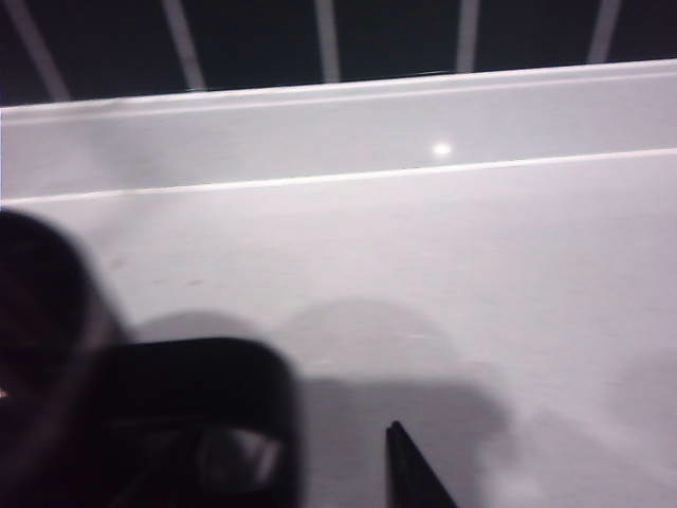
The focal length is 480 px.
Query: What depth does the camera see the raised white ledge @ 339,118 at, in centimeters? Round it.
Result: 28
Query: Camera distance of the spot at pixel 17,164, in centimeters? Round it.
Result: 29
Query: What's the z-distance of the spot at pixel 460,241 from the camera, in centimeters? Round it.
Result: 26
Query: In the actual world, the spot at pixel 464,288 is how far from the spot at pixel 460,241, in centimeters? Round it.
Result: 3
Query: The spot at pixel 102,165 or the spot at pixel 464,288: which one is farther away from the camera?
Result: spot at pixel 102,165
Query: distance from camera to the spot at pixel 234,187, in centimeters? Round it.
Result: 31
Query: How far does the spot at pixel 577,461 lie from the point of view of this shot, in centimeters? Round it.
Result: 17
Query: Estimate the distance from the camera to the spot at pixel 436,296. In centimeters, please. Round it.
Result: 23
